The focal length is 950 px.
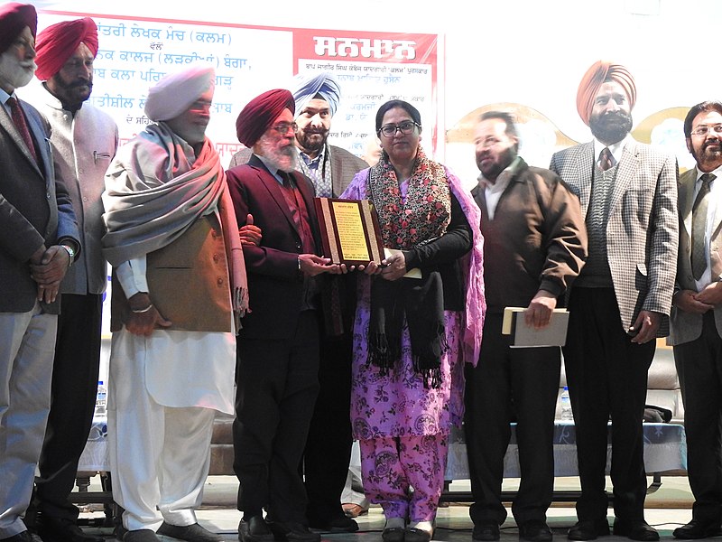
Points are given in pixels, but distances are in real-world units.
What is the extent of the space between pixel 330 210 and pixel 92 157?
1.00 metres

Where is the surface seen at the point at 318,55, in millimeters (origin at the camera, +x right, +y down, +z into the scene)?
(-308, -1547, 6836)

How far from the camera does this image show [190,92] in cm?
378

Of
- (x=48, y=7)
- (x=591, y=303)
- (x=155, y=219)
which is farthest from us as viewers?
(x=48, y=7)

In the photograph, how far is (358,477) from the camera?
5.32 m

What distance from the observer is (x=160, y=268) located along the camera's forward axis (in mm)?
3672

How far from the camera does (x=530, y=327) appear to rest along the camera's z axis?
3986mm

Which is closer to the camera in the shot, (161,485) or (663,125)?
(161,485)

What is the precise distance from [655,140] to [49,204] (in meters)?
5.14

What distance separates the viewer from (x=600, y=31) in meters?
7.21

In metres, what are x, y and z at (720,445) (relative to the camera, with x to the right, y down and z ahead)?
(1.63, 0.79, 4.30)

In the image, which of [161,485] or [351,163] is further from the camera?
[351,163]

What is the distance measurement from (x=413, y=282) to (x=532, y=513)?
1.11 m

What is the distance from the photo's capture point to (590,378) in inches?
166

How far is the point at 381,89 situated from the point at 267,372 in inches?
142

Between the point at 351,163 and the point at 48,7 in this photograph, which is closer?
the point at 351,163

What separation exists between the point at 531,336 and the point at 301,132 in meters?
1.52

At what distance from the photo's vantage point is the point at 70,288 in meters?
3.72

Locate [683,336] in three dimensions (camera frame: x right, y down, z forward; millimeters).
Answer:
(1482, 301, 4371)

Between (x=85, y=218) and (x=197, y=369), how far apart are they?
2.50 ft

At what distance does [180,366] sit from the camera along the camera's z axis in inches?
145

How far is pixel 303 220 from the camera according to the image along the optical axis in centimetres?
403

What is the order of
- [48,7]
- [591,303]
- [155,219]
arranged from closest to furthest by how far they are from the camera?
[155,219] < [591,303] < [48,7]
